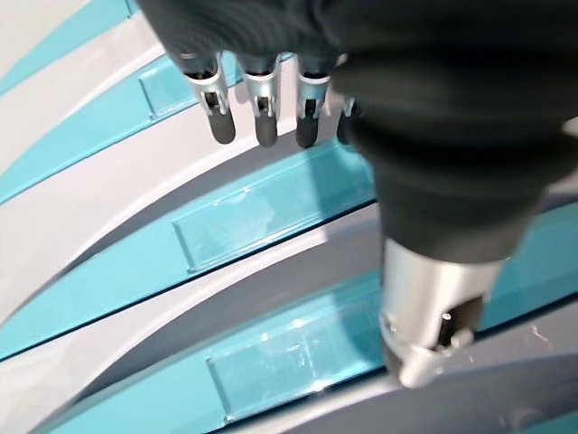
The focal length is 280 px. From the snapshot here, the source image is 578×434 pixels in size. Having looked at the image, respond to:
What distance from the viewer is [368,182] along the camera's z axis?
6.76 inches

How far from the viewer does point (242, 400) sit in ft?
0.515

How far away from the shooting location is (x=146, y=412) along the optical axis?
6.55 inches

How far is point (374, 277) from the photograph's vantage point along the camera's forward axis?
0.149m

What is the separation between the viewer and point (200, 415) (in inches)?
6.32

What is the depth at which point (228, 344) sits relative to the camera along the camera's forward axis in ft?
0.522

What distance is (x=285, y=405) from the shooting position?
15.5 cm

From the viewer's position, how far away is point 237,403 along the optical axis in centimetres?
15.7
